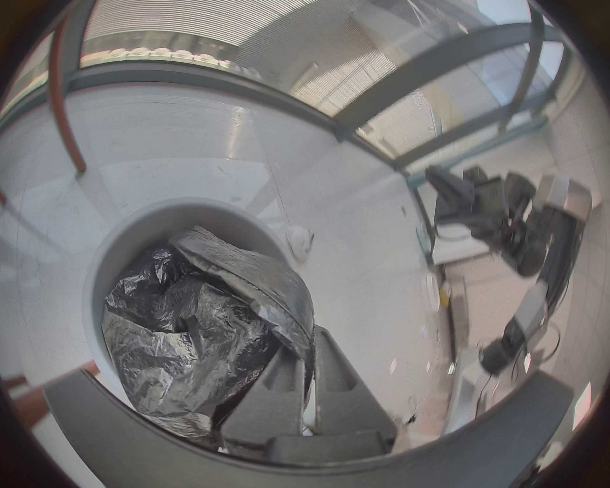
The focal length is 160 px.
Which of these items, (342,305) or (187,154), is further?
(342,305)

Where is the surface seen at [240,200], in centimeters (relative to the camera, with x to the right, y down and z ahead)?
(-16.8, -11.5, 40.8)

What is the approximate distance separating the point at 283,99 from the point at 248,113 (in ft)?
0.647

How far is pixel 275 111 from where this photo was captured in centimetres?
58.4

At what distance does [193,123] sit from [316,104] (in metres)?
0.661

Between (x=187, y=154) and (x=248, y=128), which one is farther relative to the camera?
(x=248, y=128)

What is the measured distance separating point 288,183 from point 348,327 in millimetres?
560

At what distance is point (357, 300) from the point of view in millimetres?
634

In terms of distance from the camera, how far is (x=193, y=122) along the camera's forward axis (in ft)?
1.125

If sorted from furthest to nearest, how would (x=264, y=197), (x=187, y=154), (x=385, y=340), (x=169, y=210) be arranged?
(x=385, y=340) > (x=264, y=197) > (x=187, y=154) > (x=169, y=210)

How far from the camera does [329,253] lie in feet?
1.935

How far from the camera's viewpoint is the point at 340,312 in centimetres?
55.4

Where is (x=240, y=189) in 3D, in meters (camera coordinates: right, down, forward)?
(-0.171, -0.148, 0.414)

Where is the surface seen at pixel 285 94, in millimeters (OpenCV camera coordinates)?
(-86, -670, 574)

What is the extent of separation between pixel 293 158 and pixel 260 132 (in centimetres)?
15.3

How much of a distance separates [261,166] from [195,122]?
243 mm

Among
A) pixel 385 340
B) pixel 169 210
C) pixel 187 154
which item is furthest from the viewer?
pixel 385 340

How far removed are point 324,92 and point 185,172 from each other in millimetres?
769

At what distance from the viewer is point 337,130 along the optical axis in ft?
2.897

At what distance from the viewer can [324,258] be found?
56.8cm

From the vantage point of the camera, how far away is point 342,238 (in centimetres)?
66.5

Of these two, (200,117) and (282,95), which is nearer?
(200,117)

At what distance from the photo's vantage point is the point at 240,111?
46.0 centimetres
